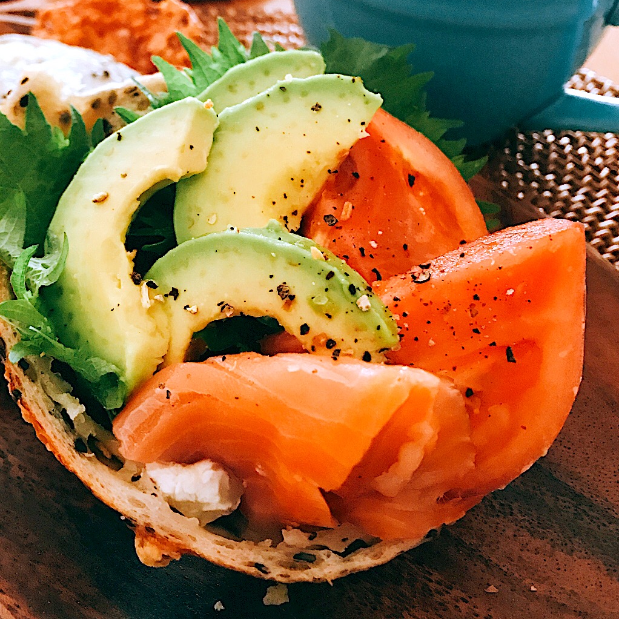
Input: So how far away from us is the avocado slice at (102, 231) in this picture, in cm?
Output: Looks like 24.9 centimetres.
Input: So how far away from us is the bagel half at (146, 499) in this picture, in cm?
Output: Looks like 24.1 centimetres.
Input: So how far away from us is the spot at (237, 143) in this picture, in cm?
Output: Looks like 26.3 centimetres.
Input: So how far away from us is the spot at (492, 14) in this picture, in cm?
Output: Looks like 31.4 centimetres.
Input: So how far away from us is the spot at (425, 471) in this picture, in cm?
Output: Looks like 23.3 centimetres.
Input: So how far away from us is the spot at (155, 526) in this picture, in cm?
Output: Looks like 24.5 centimetres.
